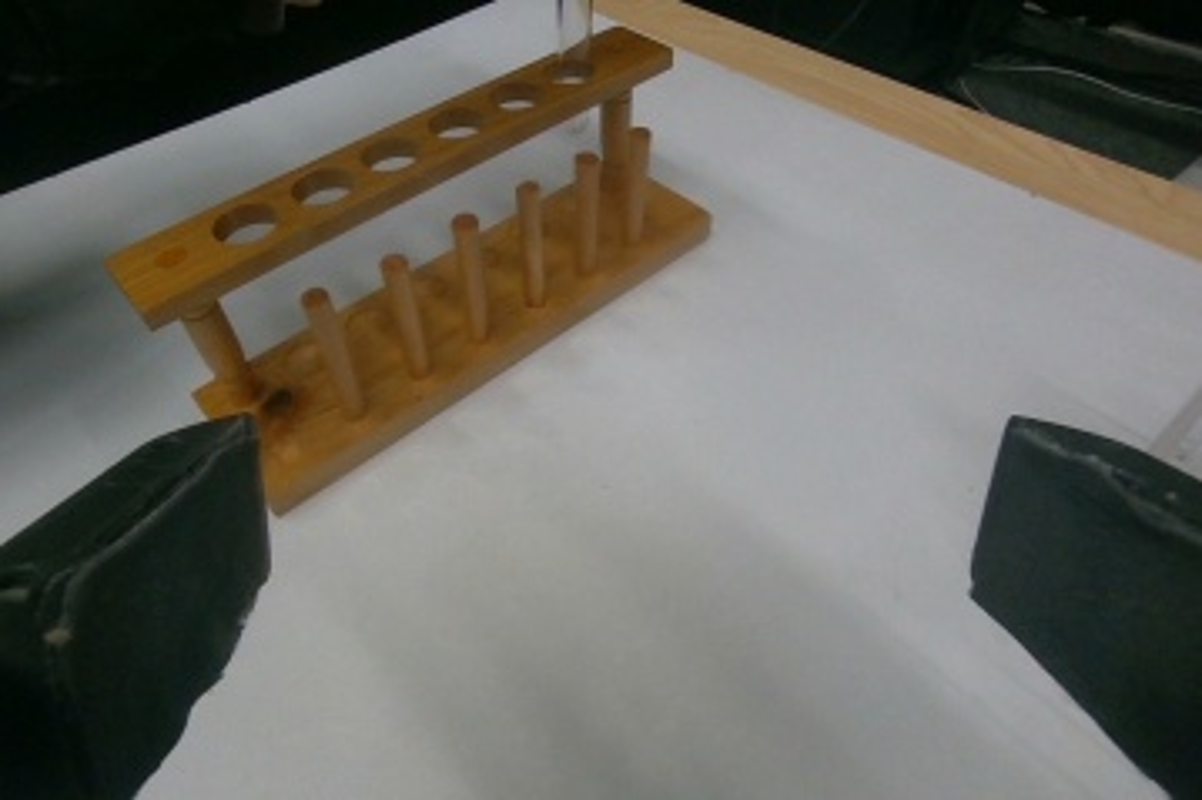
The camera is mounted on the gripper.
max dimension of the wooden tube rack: 21.3 cm
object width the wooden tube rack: 10.4 cm
